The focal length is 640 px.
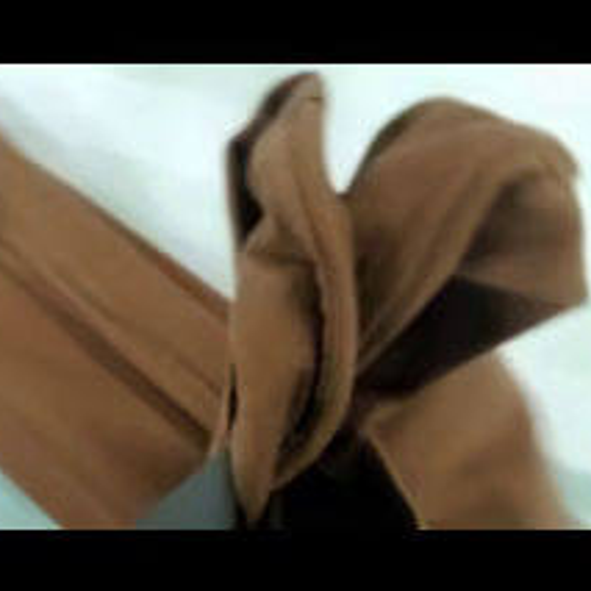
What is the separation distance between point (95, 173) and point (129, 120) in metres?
0.033

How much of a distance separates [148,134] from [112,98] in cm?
3.0

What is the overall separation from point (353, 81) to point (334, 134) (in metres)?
0.028

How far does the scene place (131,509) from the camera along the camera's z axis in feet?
0.983

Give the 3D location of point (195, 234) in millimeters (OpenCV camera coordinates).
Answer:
(-52, -32, 331)

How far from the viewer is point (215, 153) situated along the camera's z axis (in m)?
0.332

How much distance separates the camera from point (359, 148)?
321mm

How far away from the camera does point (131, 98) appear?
34.2 centimetres

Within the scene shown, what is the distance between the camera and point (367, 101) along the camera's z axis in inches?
12.75

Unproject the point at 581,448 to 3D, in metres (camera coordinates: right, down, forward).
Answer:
(0.130, 0.070, 0.297)

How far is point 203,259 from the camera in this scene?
328 mm

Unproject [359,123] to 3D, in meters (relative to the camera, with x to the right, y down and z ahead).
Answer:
(0.031, -0.085, 0.323)

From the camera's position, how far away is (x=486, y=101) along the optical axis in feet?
1.036

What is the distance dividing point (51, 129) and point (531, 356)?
0.899ft

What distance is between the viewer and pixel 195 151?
0.333 metres

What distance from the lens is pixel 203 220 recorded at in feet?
1.083

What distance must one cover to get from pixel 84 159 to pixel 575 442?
28.3cm

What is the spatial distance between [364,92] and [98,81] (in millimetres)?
143
